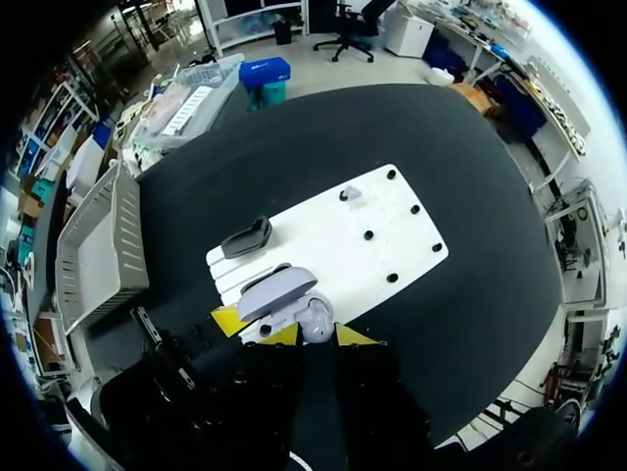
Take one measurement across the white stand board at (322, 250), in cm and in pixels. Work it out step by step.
True span: about 15.8 cm
Edge pixels: (299, 204), (356, 317)
Apparent span = sqrt((356 - 299)^2 + (317 - 204)^2) = 127 px
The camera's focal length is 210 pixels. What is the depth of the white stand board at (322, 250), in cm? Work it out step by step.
Depth = focal length * true span / apparent span = 210 * 15.8 / 127 = 26.1 cm
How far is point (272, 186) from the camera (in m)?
0.280
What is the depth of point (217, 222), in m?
0.269
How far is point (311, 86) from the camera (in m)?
1.360
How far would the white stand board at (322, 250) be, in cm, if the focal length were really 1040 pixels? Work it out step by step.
Depth = focal length * true span / apparent span = 1040 * 15.8 / 127 = 129.4 cm
